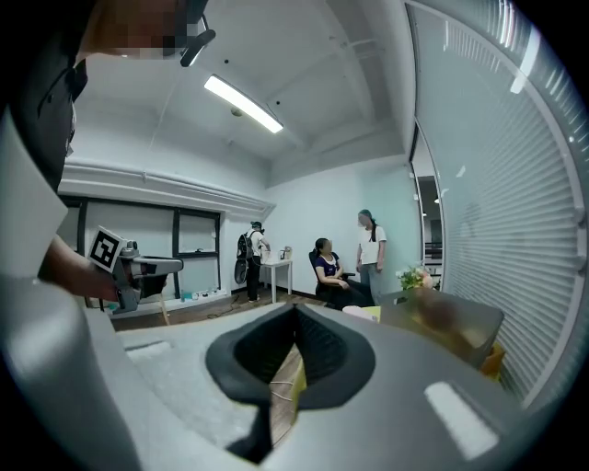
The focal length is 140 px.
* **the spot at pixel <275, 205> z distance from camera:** 3.38 m
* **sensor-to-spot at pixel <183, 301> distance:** 2.09 m
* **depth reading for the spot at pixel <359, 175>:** 2.16 m
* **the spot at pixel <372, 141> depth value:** 2.05 m
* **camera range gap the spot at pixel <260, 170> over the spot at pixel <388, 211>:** 1.58 m
